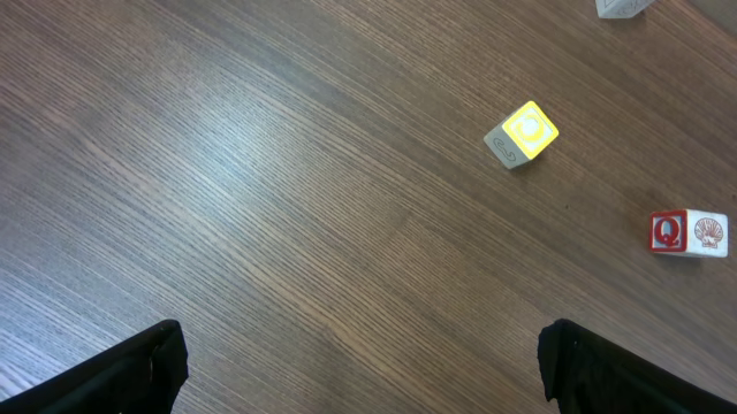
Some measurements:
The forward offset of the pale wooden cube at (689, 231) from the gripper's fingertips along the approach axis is 147 mm.
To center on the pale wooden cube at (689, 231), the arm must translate right.
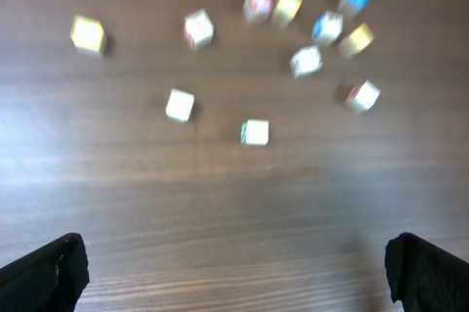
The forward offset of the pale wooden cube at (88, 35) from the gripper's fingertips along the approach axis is 337 mm.
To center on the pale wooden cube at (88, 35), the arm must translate left.
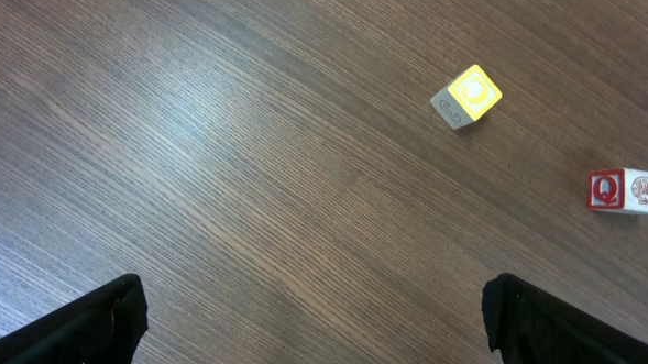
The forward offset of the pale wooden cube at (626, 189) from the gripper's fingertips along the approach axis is 147 mm.
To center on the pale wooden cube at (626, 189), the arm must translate right.
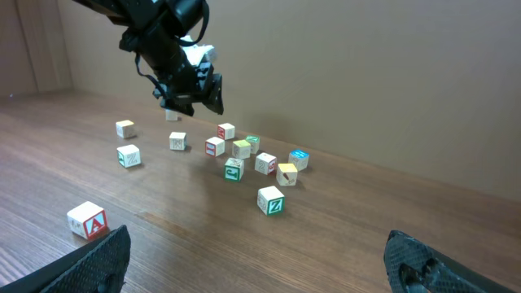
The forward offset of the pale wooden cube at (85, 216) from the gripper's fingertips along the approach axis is 182 mm.
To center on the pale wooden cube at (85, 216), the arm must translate left.
